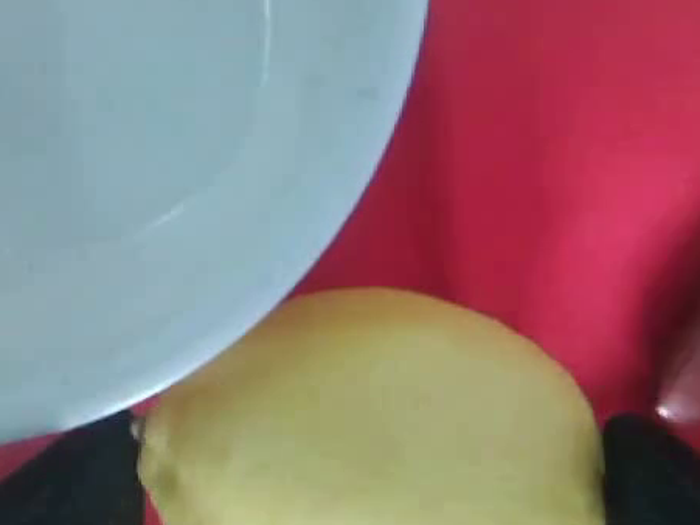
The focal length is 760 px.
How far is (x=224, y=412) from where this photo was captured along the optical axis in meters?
0.10

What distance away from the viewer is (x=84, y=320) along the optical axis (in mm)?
111

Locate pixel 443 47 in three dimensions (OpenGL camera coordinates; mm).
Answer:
(17, 40, -142)

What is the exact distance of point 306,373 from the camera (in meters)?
0.10

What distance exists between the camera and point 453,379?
103mm

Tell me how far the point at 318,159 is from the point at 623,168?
68 millimetres

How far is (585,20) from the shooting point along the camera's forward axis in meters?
0.14

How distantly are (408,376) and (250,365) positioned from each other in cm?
2.2

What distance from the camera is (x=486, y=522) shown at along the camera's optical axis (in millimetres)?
93

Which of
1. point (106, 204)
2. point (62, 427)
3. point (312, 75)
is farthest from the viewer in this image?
point (106, 204)

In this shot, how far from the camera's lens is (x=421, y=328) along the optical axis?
10.8 centimetres

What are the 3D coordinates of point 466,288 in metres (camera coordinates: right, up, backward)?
(0.022, -0.005, -0.144)

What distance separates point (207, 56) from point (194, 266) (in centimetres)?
4.7

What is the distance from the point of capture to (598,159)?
0.14 meters

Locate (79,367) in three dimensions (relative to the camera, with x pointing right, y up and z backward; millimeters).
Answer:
(-34, -13, -99)

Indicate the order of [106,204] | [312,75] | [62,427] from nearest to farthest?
1. [62,427]
2. [312,75]
3. [106,204]

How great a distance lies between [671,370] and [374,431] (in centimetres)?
7.2

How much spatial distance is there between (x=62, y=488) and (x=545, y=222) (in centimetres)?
9.4

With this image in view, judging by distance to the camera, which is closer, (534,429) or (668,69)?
(534,429)

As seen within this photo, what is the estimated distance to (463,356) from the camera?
10.6 cm

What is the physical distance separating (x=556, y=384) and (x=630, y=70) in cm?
6.7

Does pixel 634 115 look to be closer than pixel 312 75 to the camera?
No

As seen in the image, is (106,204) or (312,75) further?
(106,204)
